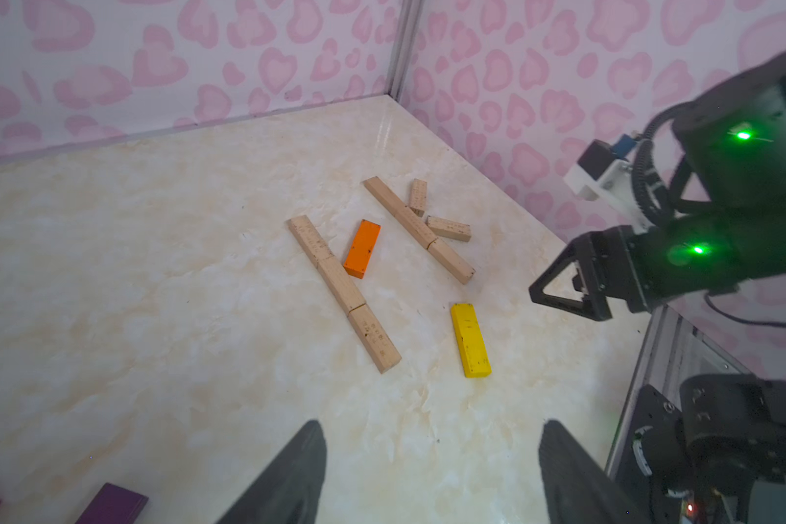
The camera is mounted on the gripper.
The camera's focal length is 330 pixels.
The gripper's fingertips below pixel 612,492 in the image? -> no
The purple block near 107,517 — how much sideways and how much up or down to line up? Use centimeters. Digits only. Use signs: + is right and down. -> -22.5, +17.1
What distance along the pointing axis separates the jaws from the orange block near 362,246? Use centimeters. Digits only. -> 34.2
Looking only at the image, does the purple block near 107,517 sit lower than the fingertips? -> yes
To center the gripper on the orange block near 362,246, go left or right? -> left
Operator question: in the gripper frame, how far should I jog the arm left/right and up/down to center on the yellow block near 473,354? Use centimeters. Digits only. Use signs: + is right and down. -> +5.1, +20.4
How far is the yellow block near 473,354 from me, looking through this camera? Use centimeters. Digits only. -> 40.6
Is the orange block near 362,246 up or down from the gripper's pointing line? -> down
